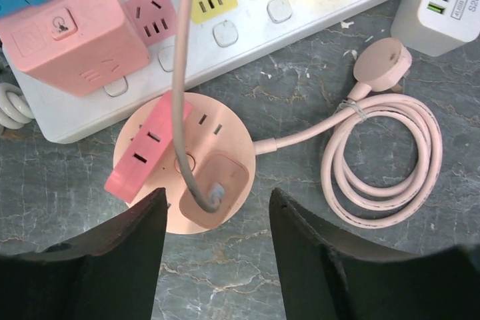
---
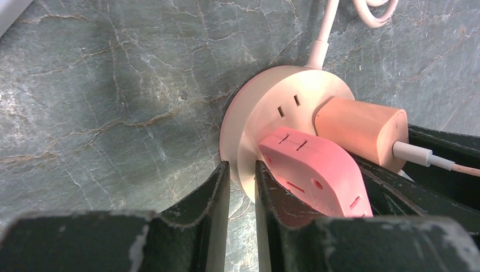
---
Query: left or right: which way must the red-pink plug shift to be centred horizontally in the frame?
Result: left
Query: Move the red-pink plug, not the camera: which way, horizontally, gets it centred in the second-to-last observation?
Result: right
